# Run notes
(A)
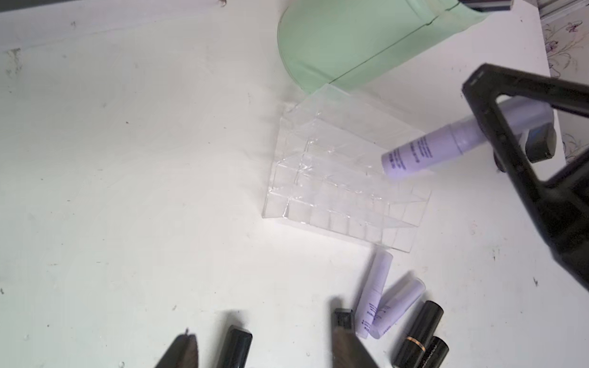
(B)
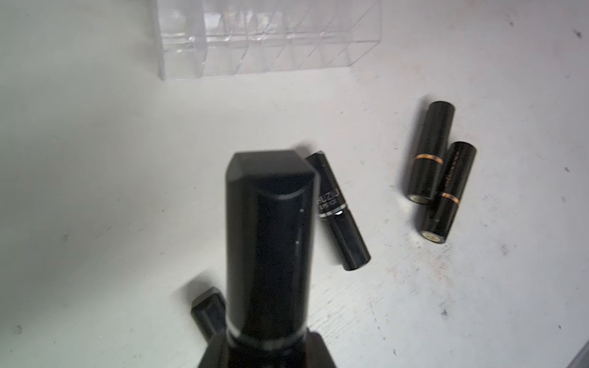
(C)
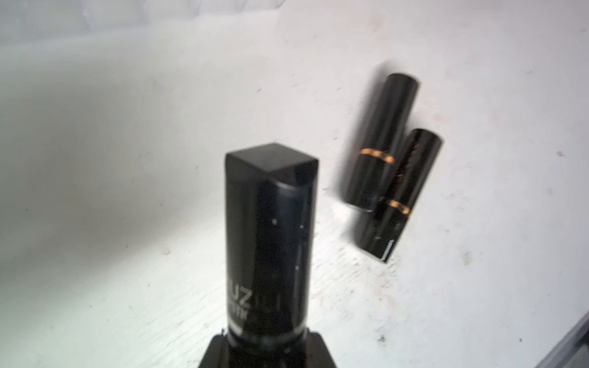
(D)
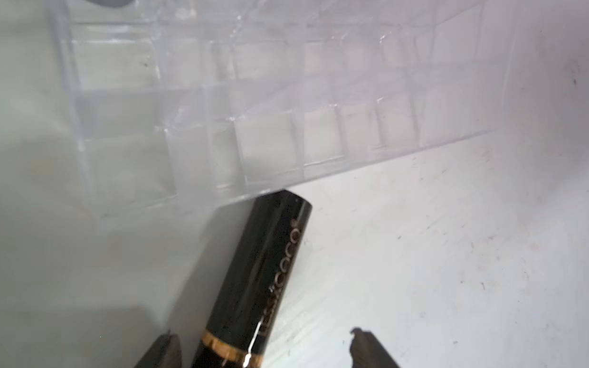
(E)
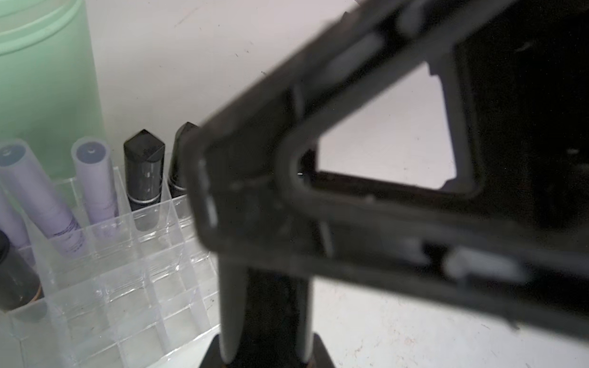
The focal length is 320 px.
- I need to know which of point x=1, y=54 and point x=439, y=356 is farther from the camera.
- point x=439, y=356
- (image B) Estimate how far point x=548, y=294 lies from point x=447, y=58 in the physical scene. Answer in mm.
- approx. 215 mm
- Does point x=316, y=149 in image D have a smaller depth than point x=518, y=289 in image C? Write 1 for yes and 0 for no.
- 1
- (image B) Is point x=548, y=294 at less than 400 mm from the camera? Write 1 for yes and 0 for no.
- 1
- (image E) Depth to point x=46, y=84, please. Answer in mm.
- approx. 140 mm
